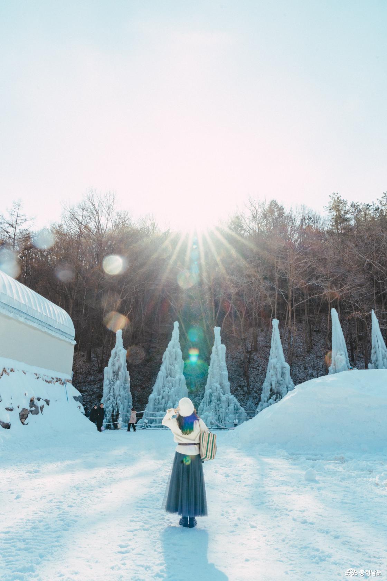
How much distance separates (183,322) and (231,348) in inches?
190

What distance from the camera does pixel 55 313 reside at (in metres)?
16.4

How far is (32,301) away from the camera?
14289 mm

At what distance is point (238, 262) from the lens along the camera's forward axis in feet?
92.3

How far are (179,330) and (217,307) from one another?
3894 millimetres

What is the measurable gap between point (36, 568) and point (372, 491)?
16.6ft

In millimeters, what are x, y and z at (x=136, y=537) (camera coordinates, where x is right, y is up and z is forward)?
(-599, -2589, 3930)

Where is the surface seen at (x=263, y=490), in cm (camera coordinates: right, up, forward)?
(113, -321, 604)

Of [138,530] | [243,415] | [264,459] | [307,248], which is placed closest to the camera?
[138,530]

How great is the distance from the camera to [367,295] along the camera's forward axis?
2681 centimetres

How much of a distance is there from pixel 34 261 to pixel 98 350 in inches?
370

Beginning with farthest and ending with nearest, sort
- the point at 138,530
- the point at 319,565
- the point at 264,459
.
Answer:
1. the point at 264,459
2. the point at 138,530
3. the point at 319,565

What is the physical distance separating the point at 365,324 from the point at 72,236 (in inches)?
930

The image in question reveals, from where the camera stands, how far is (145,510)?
4.92 metres

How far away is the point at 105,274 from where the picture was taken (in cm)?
2902

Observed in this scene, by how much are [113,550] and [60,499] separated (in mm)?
2024

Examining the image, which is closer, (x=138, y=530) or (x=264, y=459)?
(x=138, y=530)

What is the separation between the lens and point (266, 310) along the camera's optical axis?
3303 cm

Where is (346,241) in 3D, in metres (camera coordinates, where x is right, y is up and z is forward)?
(11.91, 3.84, 29.30)

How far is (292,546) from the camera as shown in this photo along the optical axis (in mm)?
3773

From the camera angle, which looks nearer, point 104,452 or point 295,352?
point 104,452

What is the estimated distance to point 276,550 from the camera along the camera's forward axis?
12.1 feet

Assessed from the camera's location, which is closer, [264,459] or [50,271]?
[264,459]
